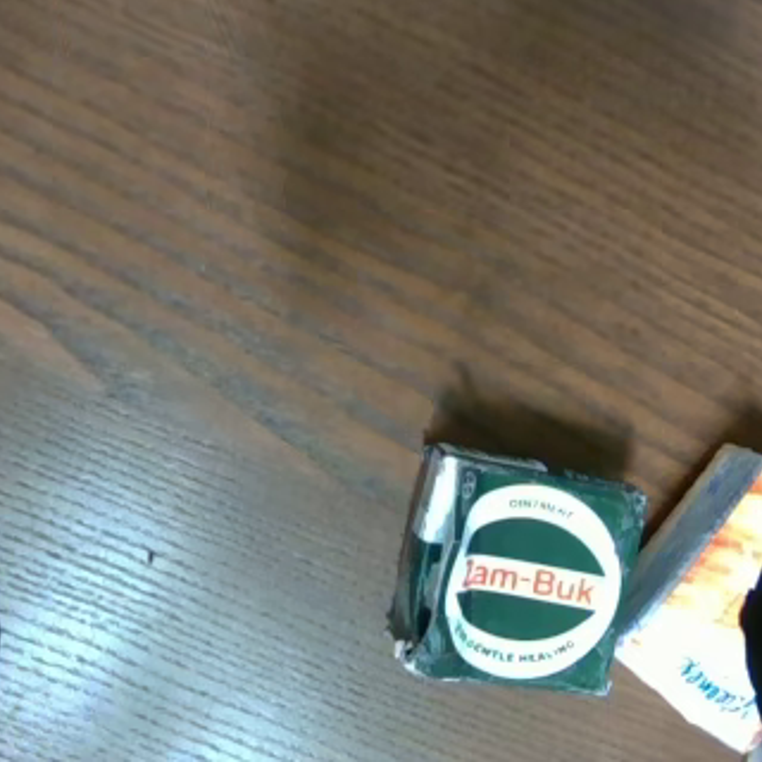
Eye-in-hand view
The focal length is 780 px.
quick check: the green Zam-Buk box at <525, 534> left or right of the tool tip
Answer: Right.
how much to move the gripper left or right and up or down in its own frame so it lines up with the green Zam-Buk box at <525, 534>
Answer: 1.8 inches to the right, 2.8 inches down.
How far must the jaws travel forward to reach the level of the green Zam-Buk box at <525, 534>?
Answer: 3.8 inches.
